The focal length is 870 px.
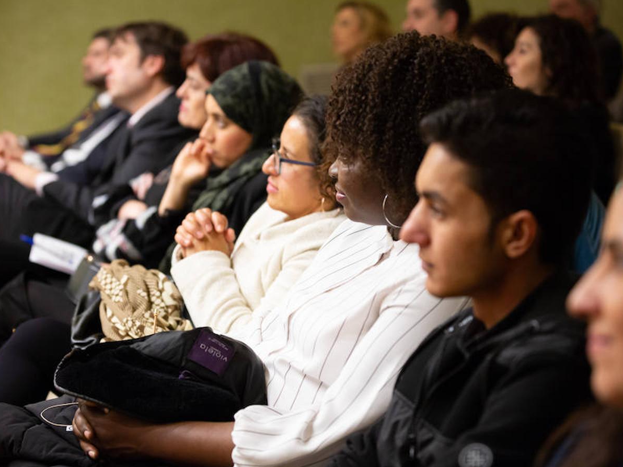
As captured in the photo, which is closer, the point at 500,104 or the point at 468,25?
the point at 500,104

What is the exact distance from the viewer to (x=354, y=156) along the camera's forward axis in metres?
1.44

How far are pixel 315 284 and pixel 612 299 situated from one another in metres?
0.81

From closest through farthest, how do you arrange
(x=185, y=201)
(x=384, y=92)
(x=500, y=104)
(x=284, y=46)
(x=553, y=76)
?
1. (x=500, y=104)
2. (x=384, y=92)
3. (x=185, y=201)
4. (x=553, y=76)
5. (x=284, y=46)

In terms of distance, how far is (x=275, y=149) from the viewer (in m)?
2.01

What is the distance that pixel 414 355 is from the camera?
47.5 inches

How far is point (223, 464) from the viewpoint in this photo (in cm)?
140

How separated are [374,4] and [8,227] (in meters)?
2.76

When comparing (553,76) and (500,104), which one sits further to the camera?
(553,76)

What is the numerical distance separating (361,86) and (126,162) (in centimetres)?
200

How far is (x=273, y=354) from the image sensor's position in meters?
1.55

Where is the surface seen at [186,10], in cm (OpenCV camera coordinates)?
(-79, -142, 553)

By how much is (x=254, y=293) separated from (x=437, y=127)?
35.6 inches

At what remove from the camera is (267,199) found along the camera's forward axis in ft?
6.61

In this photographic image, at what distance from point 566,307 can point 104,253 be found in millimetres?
1778

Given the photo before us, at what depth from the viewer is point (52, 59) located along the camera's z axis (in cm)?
565

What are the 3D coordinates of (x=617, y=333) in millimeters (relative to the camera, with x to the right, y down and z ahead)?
(282, 92, 802)

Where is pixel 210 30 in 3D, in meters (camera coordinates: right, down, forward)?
(-0.65, -1.30, 5.56)

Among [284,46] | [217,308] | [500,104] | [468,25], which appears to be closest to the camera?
[500,104]

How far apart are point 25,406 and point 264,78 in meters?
1.20

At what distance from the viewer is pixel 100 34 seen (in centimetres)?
466

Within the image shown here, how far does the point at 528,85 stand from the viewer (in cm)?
307
